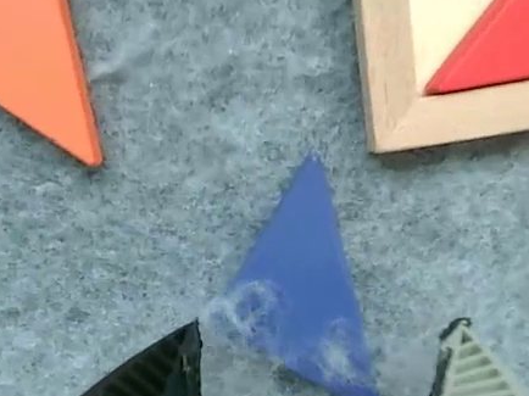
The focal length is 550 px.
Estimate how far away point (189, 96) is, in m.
0.125
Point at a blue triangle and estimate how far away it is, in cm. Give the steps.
Location: (293, 288)
Edge pixels: (235, 311), (351, 282)
Size in the image = √((351 - 235)² + (311 - 282)²) = 120 px
Physical size ≈ 2.9 cm
Depth = focal length · physical size / size in the image = 550 · 2.9 / 120 = 13.3 cm
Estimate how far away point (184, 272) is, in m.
0.136
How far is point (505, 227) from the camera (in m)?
0.129
